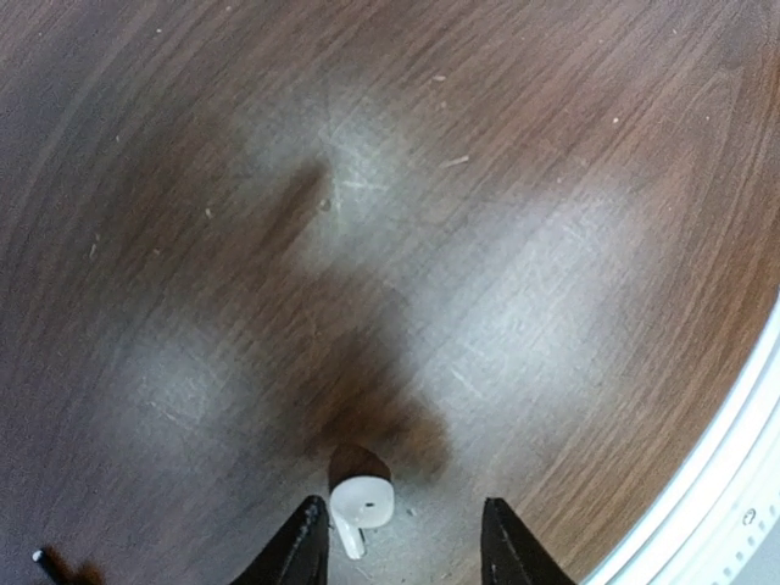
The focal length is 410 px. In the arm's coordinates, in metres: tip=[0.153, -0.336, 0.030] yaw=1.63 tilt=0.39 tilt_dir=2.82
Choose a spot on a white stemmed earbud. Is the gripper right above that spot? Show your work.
White stemmed earbud: pixel (363, 499)
Going straight down, the gripper lands at: (395, 486)
Offset right in the picture ≈ -0.009 m
Offset up in the picture ≈ -0.002 m
Picture right, in the arm's axes = (cos(yaw), sin(yaw)) = (cos(1.63), sin(1.63)) = (-0.059, 0.998)
Picture up, in the arm's axes = (-sin(yaw), cos(yaw)) = (-0.998, -0.059)
Move = offset right × picture right + offset up × picture up = -0.009 × (-0.059, 0.998) + (-0.002) × (-0.998, -0.059) = (0.003, -0.009) m
Target = tip + move = (0.153, -0.336) + (0.003, -0.009) = (0.156, -0.345) m
Distance to move = √(0.003² + (-0.009)²) = 0.009 m
Lined up (within 0.02 m)? 0.009 < 0.02, so yes
